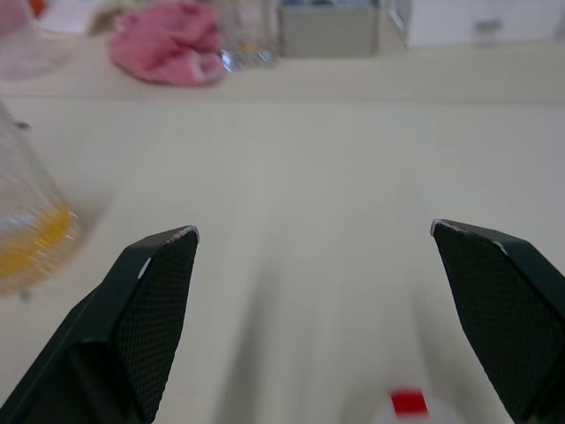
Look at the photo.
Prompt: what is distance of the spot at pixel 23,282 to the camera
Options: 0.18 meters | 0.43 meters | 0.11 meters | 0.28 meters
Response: 0.18 meters

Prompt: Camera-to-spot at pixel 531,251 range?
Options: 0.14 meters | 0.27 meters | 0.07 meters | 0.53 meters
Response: 0.07 meters

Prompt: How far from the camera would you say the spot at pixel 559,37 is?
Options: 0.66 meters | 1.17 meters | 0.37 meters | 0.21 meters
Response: 0.37 meters

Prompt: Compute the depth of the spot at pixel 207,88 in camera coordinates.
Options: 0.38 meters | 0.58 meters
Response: 0.38 meters

